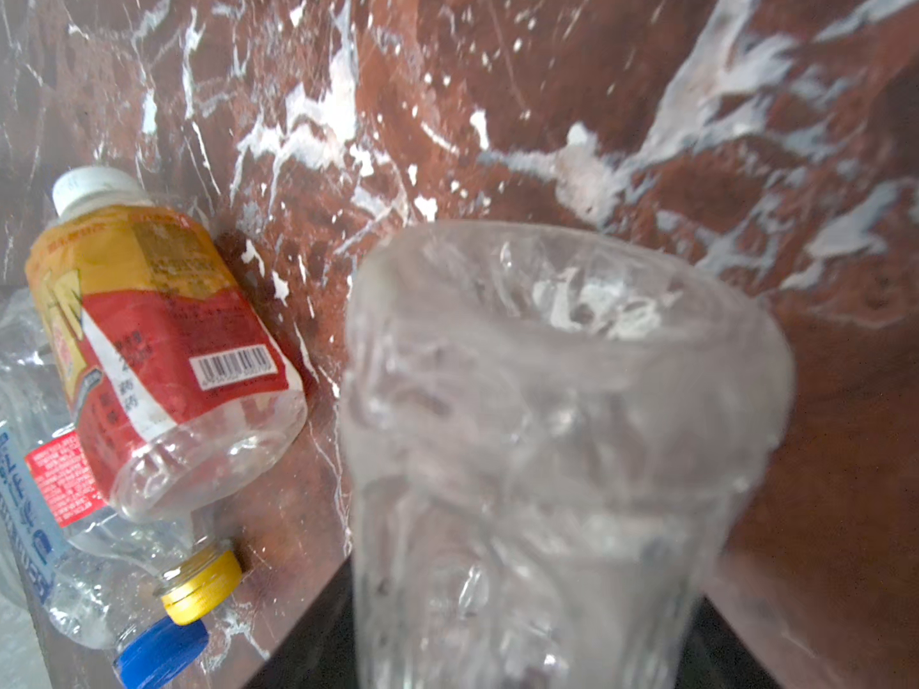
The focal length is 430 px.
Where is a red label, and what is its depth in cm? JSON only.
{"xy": [57, 463], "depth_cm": 17.2}
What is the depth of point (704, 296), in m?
0.10
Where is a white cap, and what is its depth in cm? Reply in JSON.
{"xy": [87, 181], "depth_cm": 17.5}
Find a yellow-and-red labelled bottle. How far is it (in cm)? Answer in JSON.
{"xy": [181, 381], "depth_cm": 13.5}
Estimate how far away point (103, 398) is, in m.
0.13
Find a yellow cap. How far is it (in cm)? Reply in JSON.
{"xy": [202, 581], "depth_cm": 19.8}
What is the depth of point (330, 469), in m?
0.17
